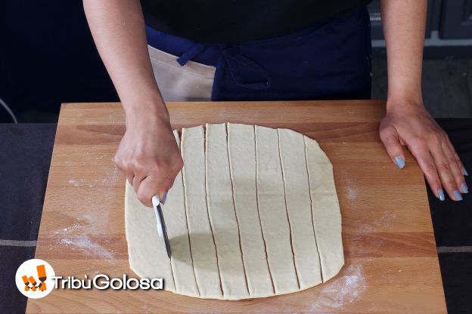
Q1. depth from camera for the metal knife
Measure in metres. No need to be exact. Return JSON.
A1. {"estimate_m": 1.5}

Q2. What's the camera depth reading for the sliced dough strip @ (x=223, y=213) in metres? No need to be exact. Return JSON.
A2. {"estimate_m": 1.6}

Q3. Range to the navy blue apron in metres? No need to be exact. Return JSON.
A3. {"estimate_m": 1.7}

Q4. The navy blue apron @ (x=285, y=62) to the rolled dough @ (x=241, y=217), how far in metres? No need to be exact. Return JSON.
A4. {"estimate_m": 0.3}

Q5. Which is closer: the spot at (x=397, y=263), the spot at (x=177, y=90)? Return JSON.
A5. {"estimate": "spot at (x=397, y=263)"}

Q6. is the rolled dough further away than 3.8 m from cam
Return JSON.
A6. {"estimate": false}

